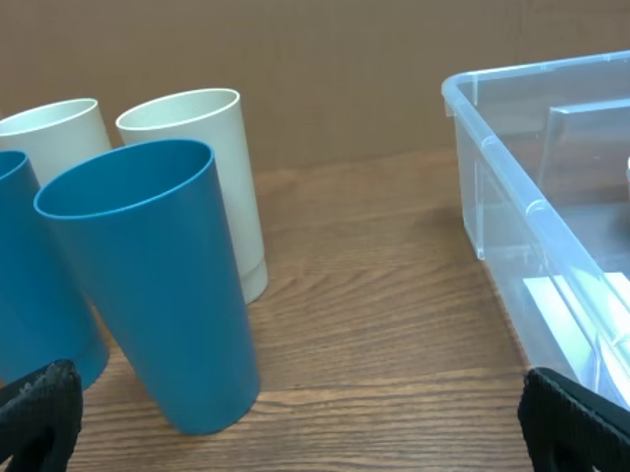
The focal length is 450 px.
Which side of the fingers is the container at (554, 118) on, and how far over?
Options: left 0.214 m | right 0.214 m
right 0.214 m
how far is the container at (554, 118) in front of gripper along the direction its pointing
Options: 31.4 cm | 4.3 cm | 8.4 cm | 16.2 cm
31.4 cm
